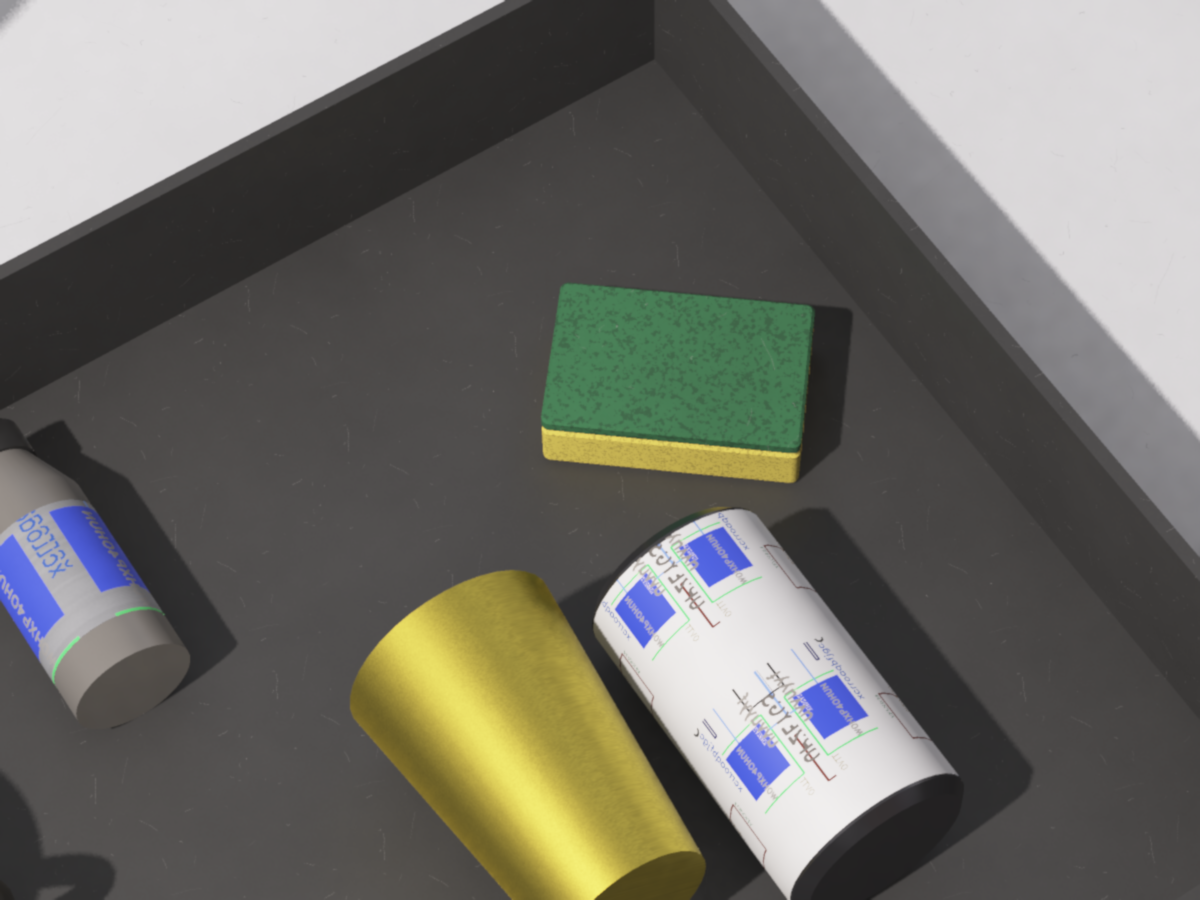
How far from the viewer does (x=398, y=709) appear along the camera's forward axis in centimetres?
103.7

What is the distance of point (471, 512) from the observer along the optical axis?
44.89 inches

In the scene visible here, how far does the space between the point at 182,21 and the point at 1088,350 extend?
36.2cm

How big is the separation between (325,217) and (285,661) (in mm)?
172

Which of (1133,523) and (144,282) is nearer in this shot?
(1133,523)

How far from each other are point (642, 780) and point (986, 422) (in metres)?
0.195

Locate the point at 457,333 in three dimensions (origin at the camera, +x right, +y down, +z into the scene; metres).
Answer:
(-0.050, -0.041, 1.177)

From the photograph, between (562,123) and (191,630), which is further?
(562,123)

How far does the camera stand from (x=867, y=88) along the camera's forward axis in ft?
4.040

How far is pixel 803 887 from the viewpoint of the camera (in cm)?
102.4

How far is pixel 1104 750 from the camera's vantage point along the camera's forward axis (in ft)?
3.582

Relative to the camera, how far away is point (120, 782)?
1.091 meters

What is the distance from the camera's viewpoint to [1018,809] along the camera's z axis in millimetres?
1082

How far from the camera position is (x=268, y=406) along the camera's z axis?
1.163m

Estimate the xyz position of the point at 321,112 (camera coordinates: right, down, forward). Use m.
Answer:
(-0.095, -0.116, 1.138)

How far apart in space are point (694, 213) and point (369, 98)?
13.0 centimetres

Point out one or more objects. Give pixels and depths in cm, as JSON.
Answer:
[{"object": "sponge", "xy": [678, 382], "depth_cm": 113.4}]

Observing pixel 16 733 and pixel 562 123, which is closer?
pixel 16 733
